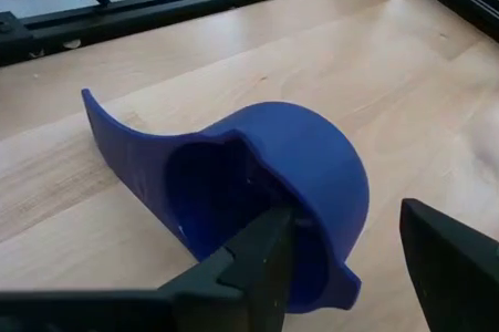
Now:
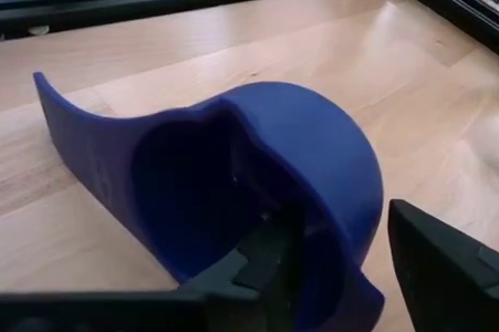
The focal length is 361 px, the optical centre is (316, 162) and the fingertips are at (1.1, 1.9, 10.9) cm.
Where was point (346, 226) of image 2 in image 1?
[330, 226]
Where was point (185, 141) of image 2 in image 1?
[206, 154]
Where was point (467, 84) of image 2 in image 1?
[468, 78]
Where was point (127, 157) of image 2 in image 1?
[160, 169]
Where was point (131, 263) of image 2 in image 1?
[164, 249]
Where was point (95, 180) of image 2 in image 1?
[134, 181]
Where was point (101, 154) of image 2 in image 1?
[138, 162]
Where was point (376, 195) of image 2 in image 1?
[362, 196]
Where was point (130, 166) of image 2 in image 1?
[162, 175]
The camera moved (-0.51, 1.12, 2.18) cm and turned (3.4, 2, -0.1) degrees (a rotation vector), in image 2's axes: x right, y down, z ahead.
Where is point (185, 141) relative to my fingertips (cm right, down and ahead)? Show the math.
Match in image 1: (206, 154)
Lens distortion: small
Without the rotation = (206, 154) rotated by (-3.4, -2, 0.1) degrees = (192, 175)
Parallax in y = 175 − 141 = 34 px
Pixels from centre = 175 − 162 = 13 px
Depth = (focal length × move down − pixels from centre × move ahead) ÷ parallax = (361 × 1.12 − 13 × 2.18) ÷ 34 = (404.32 − 28.34) ÷ 34 = 375.98 ÷ 34 = 11.1 cm
Right of the camera = (x − centre x) × depth ÷ focal length = (185 − 316) × 11.1 ÷ 361 = -4.0 cm
Down from the camera = (y − centre y) × depth ÷ focal length = (141 − 162) × 11.1 ÷ 361 = -0.6 cm
Offset = (right, down, depth) − fingertips = (-4.0, -0.6, 11.1) − (1.1, 1.9, 10.9) = (-5.1, -2.5, 0.2) cm
Between the fingers? no
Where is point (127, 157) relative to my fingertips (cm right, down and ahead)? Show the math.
Match in image 1: (160, 169)
Lens distortion: small
Without the rotation = (160, 169) rotated by (-3.4, -2, 0.1) degrees = (144, 190)
Parallax in y = 190 − 157 = 33 px
Pixels from centre = 190 − 162 = 28 px
Depth = (focal length × move down − pixels from centre × move ahead) ÷ parallax = (361 × 1.12 − 28 × 2.18) ÷ 33 = (404.32 − 61.04) ÷ 33 = 343.28 ÷ 33 = 10.4 cm
Right of the camera = (x − centre x) × depth ÷ focal length = (127 − 316) × 10.4 ÷ 361 = -5.4 cm
Down from the camera = (y − centre y) × depth ÷ focal length = (157 − 162) × 10.4 ÷ 361 = -0.1 cm
Offset = (right, down, depth) − fingertips = (-5.4, -0.1, 10.4) − (1.1, 1.9, 10.9) = (-6.5, -2.0, -0.5) cm
Between the fingers? no
